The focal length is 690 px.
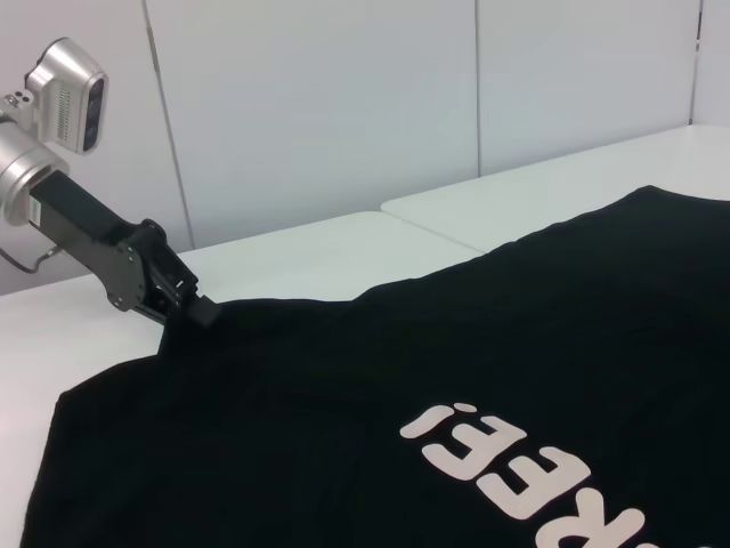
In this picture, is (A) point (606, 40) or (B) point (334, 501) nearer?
(B) point (334, 501)

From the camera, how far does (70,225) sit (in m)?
0.521

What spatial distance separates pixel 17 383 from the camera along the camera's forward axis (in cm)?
51.7

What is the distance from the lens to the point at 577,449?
1.224 ft

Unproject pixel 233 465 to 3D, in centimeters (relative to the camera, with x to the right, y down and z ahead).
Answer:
(-7.7, 10.5, 38.7)

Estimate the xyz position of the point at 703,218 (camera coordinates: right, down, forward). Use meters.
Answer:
(0.328, -0.057, 0.692)

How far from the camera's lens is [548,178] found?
89.3 cm

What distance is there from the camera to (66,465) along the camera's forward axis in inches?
15.76

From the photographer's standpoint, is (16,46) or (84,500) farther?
(16,46)

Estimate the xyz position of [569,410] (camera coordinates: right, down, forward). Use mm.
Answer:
(116, 79, 407)

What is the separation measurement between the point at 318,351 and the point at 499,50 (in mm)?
569

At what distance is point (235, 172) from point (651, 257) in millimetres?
467

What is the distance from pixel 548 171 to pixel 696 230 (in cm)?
28.5

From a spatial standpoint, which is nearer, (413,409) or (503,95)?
(413,409)

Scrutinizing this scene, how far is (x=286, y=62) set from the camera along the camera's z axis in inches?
31.41

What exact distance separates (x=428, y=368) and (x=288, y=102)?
45.8 cm

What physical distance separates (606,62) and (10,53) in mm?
750

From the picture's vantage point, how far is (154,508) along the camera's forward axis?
0.357m

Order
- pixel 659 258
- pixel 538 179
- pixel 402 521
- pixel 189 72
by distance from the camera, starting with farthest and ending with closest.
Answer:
pixel 538 179
pixel 189 72
pixel 659 258
pixel 402 521

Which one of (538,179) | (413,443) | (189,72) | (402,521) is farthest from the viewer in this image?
(538,179)

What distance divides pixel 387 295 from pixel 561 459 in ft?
0.819

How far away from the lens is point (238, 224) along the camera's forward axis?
0.836 metres

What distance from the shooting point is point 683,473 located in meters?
0.347
